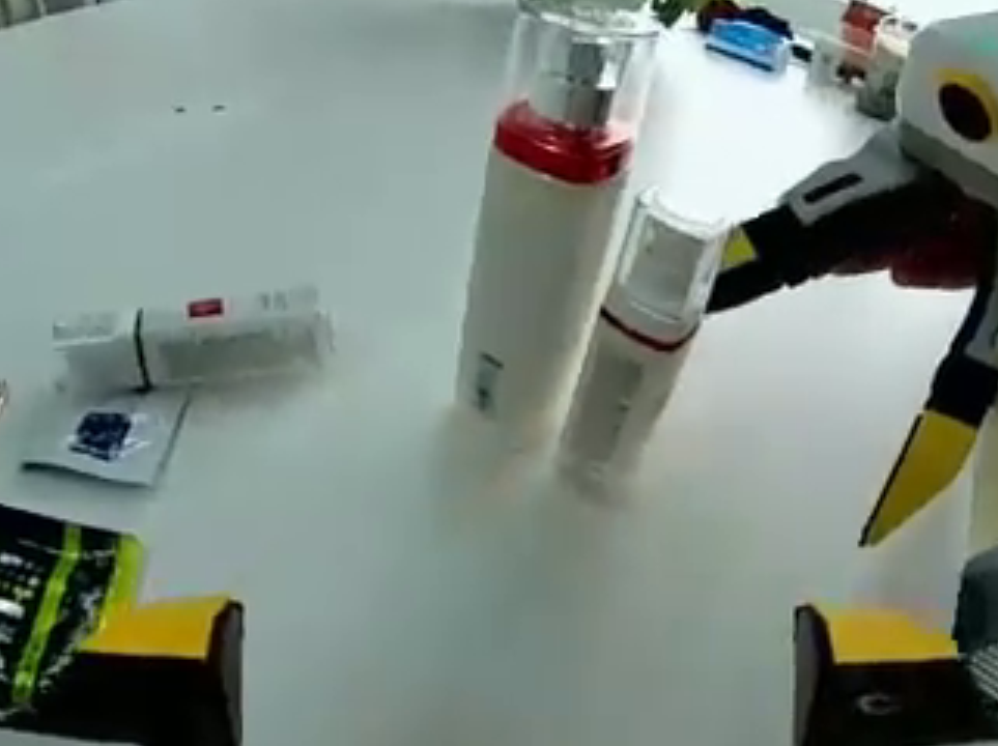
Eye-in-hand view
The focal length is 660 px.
* **range to the small white bottle at x=651, y=315:** 19.3 cm
* **estimated width of the small white bottle at x=651, y=315:** 3.0 cm
